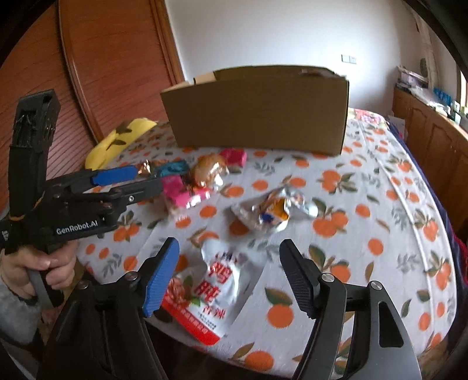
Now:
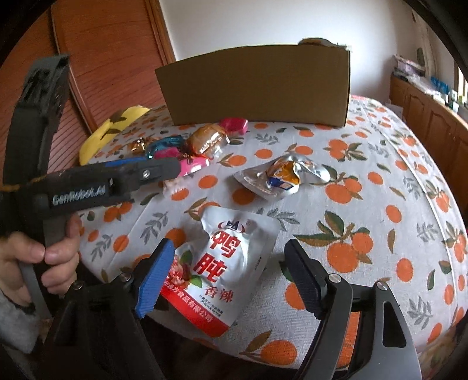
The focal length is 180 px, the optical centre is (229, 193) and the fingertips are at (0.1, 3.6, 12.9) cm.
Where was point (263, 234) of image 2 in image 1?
[252, 267]
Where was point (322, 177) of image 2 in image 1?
[311, 213]
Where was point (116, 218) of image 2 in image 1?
[125, 239]
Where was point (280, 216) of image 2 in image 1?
[268, 248]
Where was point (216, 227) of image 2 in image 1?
[213, 257]
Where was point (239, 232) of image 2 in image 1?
[232, 262]
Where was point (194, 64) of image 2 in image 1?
[198, 91]
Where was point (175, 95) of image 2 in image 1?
[179, 120]
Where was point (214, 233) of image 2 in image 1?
[212, 263]
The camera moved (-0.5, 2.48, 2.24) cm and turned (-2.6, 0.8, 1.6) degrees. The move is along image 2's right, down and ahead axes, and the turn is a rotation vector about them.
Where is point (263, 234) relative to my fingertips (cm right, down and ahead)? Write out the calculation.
In image 1: (252, 267)
Lens distortion: too large to triangulate
Estimated depth ≈ 12.2 cm
Right of the camera ≈ 2.4 cm
Down from the camera ≈ 2.9 cm
From the fingertips = (right, down, depth) - fingertips = (2.4, 2.9, 12.2) - (0.1, 3.6, 12.9) = (2.3, -0.7, -0.7) cm
Between the fingers? maybe
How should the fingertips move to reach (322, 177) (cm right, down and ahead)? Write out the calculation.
In image 1: (311, 213)
Lens distortion: too large to triangulate
Estimated depth ≈ 15.3 cm
Right of the camera ≈ 8.8 cm
Down from the camera ≈ -1.5 cm
From the fingertips = (right, down, depth) - fingertips = (8.8, -1.5, 15.3) - (0.1, 3.6, 12.9) = (8.7, -5.1, 2.4) cm
Between the fingers? no
